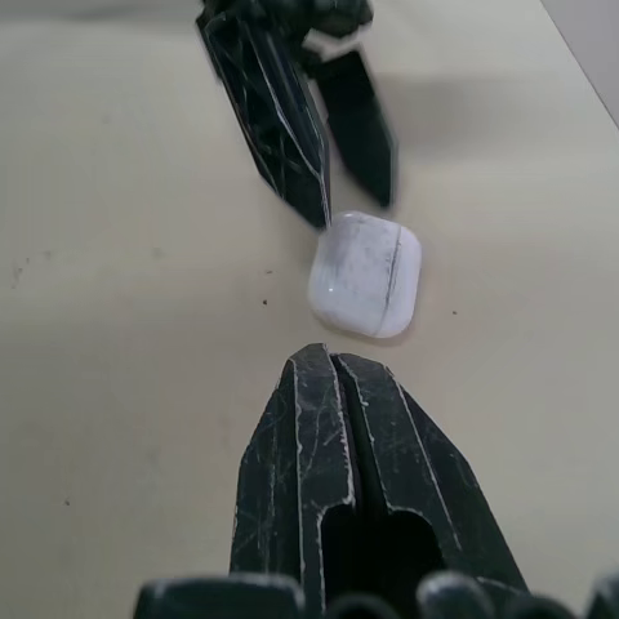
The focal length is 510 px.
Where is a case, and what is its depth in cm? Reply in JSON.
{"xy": [366, 275], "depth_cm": 21.1}
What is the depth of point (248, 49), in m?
0.16
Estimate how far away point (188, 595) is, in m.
0.05
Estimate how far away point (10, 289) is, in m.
0.19
